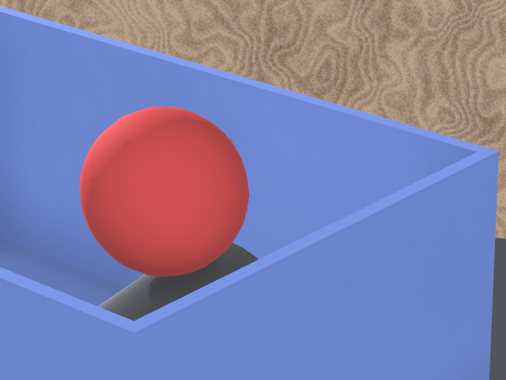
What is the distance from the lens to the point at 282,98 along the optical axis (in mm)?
852

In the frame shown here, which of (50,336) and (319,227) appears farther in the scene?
(319,227)

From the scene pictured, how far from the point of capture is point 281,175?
86.6 centimetres

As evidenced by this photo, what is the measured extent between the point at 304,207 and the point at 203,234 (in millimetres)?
101

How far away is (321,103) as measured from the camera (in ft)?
2.762

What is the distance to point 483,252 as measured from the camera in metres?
0.803

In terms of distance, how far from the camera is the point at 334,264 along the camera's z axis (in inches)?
28.69

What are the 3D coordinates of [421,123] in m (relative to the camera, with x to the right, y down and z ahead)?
(0.107, -0.042, 1.319)

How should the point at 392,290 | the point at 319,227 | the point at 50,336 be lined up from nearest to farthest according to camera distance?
the point at 50,336 → the point at 392,290 → the point at 319,227

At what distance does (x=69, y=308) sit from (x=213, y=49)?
2.212 feet

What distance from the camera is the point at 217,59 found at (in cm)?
133.5

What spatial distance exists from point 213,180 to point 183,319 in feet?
0.352

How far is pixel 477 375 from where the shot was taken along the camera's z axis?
2.702 feet

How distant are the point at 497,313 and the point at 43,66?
0.768 feet

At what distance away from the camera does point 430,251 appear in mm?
774

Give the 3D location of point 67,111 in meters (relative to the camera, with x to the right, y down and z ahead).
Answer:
(-0.084, -0.036, 0.944)

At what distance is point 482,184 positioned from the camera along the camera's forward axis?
790 millimetres

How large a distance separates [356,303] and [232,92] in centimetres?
15.6

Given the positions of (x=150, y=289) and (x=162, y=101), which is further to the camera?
(x=162, y=101)

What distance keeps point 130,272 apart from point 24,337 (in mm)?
257

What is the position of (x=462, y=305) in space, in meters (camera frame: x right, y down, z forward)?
(0.081, 0.044, 0.801)

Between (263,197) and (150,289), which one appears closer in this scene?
(150,289)

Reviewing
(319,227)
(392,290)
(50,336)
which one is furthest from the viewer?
(319,227)
